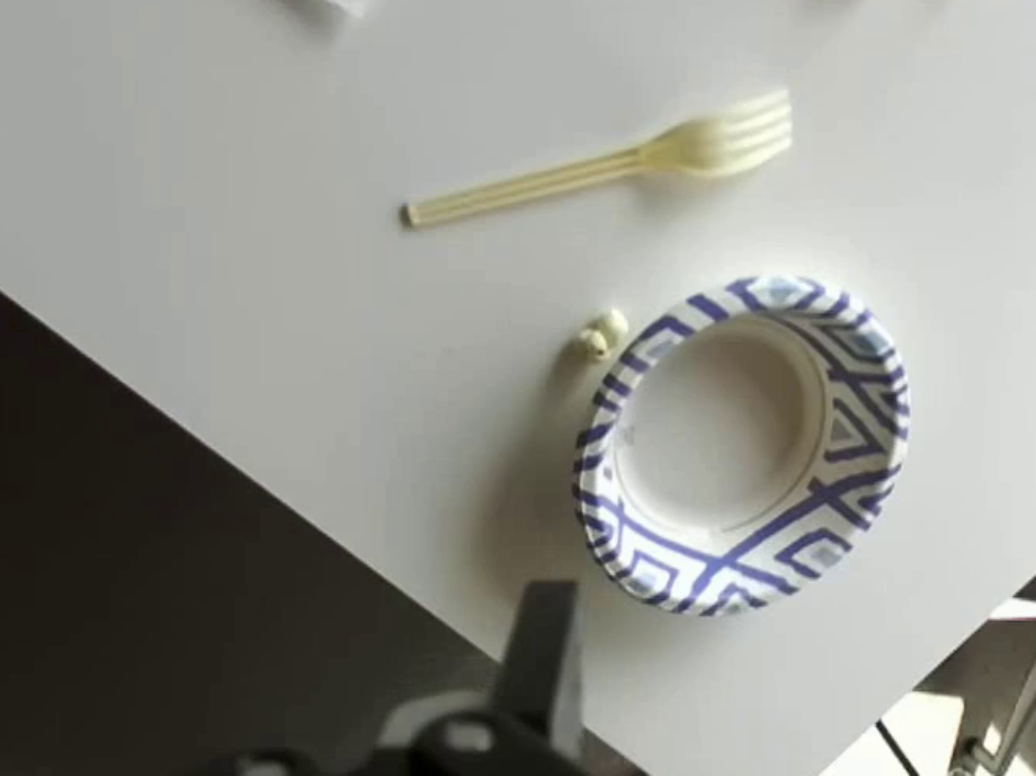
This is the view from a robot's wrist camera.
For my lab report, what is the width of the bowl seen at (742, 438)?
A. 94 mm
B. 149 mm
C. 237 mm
B
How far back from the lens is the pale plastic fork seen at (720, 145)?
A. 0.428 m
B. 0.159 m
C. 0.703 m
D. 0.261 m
A
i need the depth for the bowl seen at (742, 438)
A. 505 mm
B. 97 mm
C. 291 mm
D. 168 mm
A
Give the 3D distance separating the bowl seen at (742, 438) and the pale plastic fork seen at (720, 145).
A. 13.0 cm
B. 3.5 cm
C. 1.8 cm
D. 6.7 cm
A
